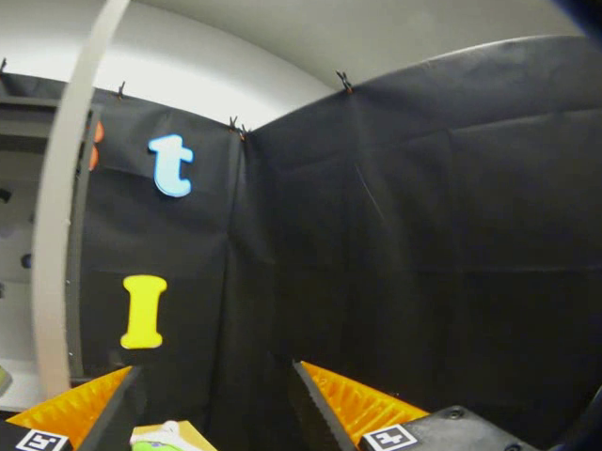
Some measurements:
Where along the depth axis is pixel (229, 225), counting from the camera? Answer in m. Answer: ~1.200m
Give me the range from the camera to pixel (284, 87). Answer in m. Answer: ~1.659m
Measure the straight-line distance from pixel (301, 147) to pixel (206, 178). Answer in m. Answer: ~0.396m
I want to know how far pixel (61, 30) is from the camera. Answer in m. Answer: ~0.724m
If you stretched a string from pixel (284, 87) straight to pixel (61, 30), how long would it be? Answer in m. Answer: ~1.256m
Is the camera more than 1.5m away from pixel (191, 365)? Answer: no
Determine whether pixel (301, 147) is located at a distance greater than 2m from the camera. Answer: no
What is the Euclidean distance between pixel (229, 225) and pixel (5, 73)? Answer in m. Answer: ~1.102m
